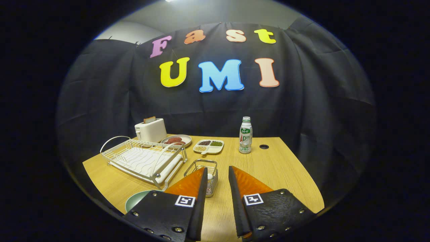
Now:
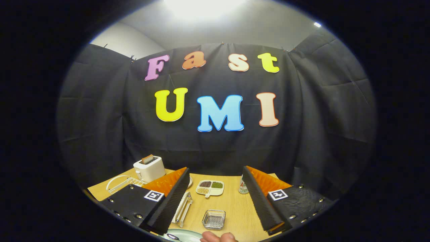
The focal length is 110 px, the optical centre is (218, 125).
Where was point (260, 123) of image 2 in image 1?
[261, 83]
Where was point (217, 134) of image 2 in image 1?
[218, 94]
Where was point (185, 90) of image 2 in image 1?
[187, 59]
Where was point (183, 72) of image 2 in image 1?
[185, 46]
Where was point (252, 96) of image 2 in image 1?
[251, 61]
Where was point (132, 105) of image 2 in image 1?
[139, 79]
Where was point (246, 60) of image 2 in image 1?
[243, 34]
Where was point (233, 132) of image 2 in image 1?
[234, 92]
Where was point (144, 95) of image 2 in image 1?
[150, 69]
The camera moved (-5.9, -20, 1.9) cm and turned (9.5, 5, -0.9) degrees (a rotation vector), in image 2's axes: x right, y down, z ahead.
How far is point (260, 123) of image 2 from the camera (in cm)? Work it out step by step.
In image 1: (261, 83)
Lens distortion: too large to triangulate
Depth by eye ≈ 77.7 cm
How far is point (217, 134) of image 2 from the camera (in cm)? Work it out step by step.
In image 1: (218, 94)
Lens distortion: too large to triangulate
Depth by eye ≈ 80.4 cm
